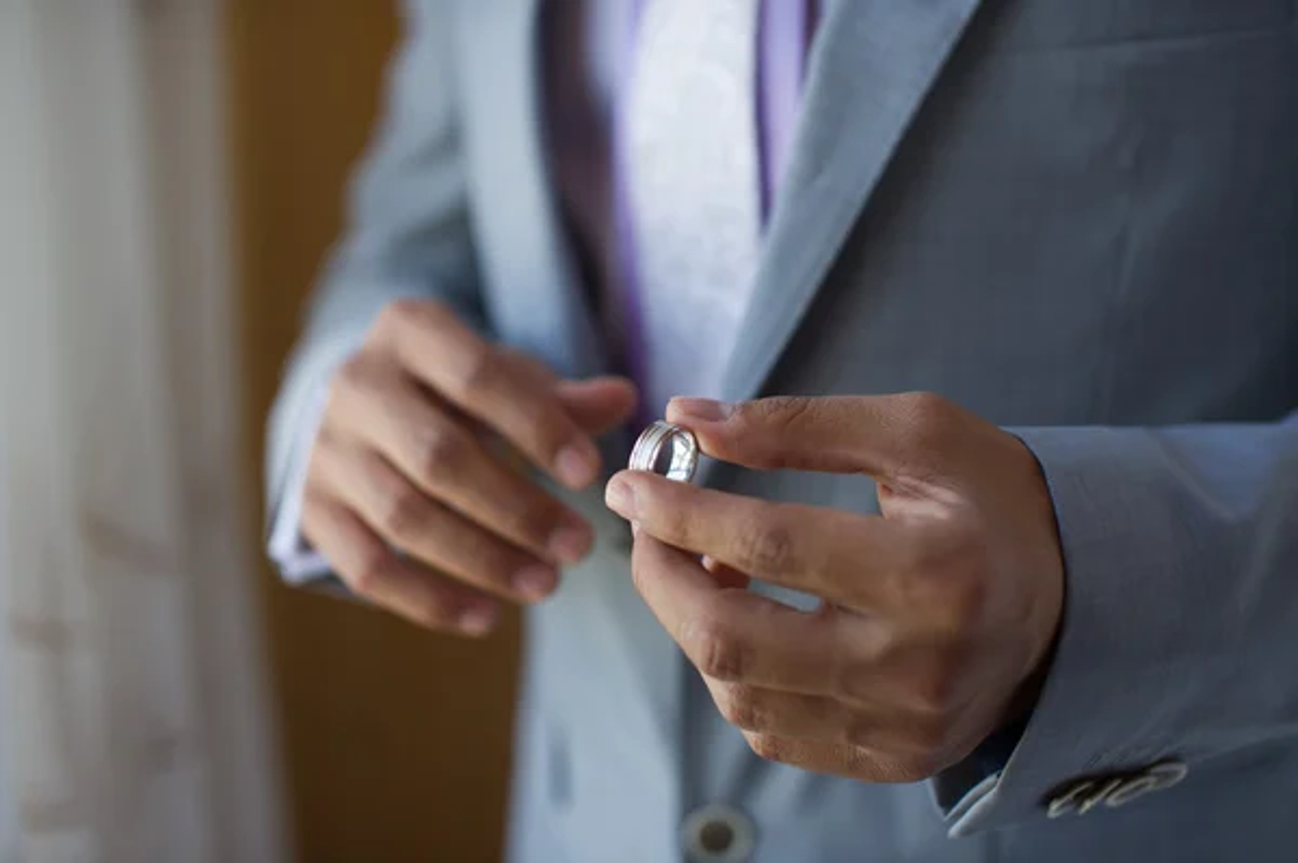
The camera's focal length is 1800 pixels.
Query: Tell me: the spot at column 1203, row 459 or the spot at column 749, row 550, which is nearer the camera?
Result: The spot at column 749, row 550.
Query: the sleeve cuff at pixel column 1097, row 632 vs the spot at column 859, row 152, which is further away
Result: The spot at column 859, row 152.
Query: Compute the depth of the spot at column 1249, row 133 in camera coordinates. [centimetres]
Result: 68.5 cm.
